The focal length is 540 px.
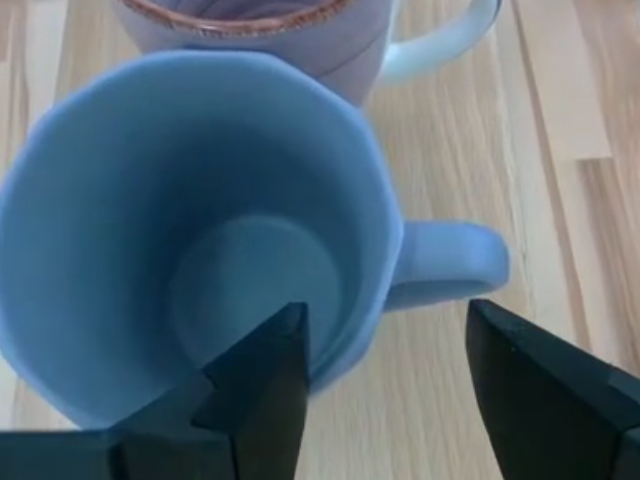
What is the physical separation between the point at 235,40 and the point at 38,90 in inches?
13.80

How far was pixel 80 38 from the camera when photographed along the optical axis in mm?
414

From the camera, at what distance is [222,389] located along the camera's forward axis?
0.069 metres

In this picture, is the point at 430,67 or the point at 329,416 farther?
the point at 329,416

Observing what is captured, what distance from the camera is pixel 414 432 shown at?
13.01 inches

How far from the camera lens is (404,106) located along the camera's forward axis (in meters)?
0.390

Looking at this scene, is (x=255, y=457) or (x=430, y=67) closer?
(x=255, y=457)

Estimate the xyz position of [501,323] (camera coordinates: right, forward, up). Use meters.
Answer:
(0.031, 0.091, -0.014)

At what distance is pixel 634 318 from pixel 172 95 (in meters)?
0.337

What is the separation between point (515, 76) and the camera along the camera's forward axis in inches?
15.48

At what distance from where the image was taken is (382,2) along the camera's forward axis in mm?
133

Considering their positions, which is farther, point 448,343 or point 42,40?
point 42,40

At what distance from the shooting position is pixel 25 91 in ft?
1.324

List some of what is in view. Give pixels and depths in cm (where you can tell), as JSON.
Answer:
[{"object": "blue-grey mug", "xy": [184, 244]}, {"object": "handle", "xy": [455, 262], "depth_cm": 11.9}]

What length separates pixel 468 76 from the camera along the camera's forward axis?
39.4 centimetres

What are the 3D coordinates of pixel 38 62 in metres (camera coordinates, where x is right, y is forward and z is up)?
(-0.214, 0.410, 0.135)

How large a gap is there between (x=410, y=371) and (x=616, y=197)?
7.41 inches
